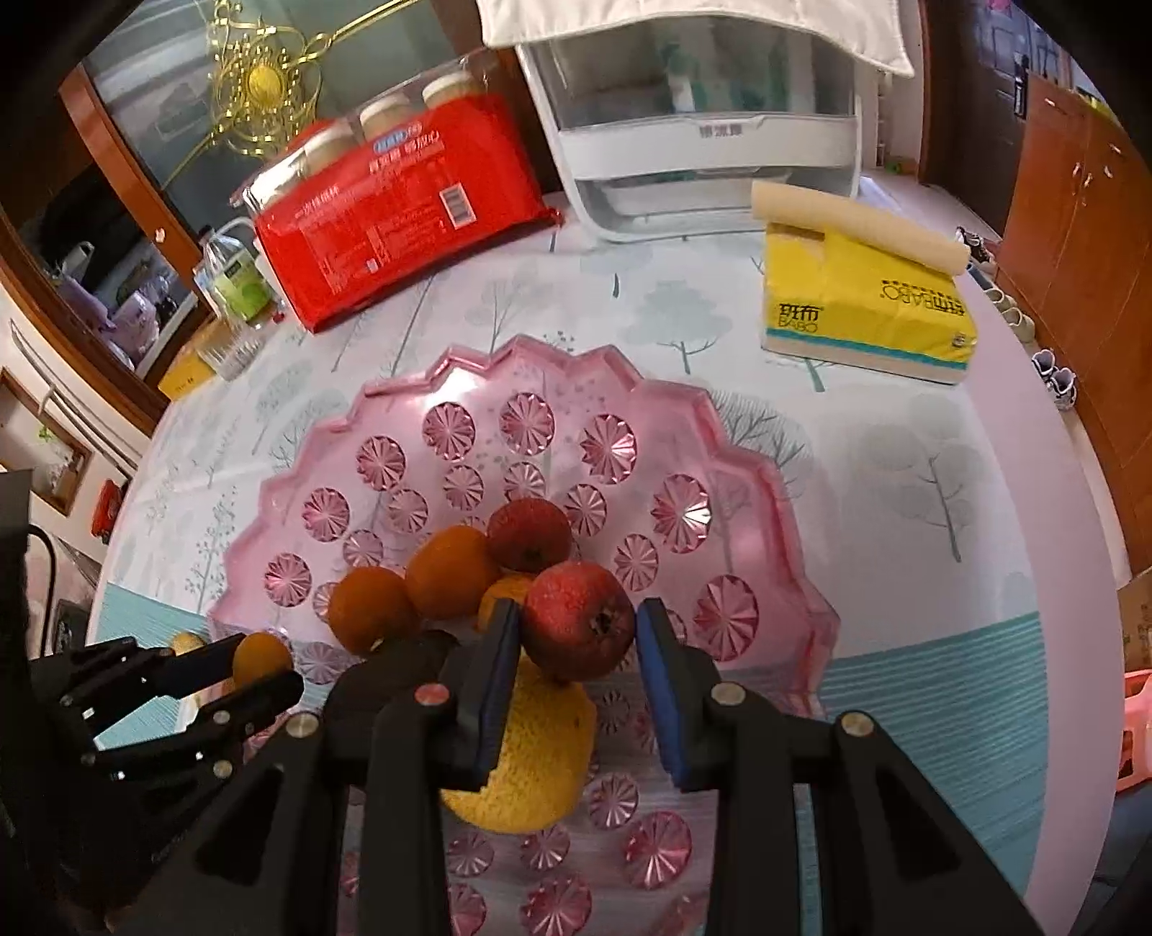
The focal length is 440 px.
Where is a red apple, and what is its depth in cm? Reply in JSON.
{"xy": [577, 618], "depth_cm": 11.0}
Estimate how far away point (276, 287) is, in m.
0.435
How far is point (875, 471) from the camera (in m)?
0.190
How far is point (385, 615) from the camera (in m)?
0.177
